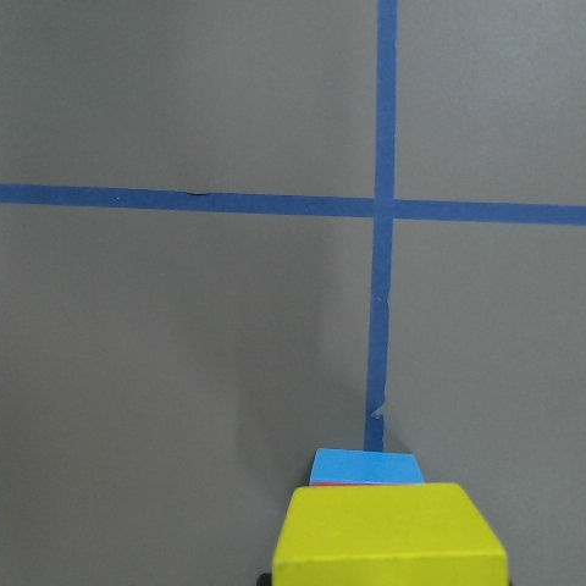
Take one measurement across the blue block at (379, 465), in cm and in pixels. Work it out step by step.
Physical size ~ 5.0 cm
Edge pixels: (311, 467), (417, 465)
Size in pixels = sqrt((417 - 311)**2 + (467 - 465)**2) = 106 px
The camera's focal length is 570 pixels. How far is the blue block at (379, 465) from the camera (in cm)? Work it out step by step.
Distance from the camera = focal length * physical size / size in pixels = 570 * 5.0 / 106 = 26.9 cm
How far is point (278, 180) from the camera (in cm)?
29.0
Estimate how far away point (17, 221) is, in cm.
29.1
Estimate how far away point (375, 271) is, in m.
0.289
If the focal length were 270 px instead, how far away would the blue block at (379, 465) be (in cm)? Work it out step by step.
Distance from the camera = focal length * physical size / size in pixels = 270 * 5.0 / 106 = 12.7 cm
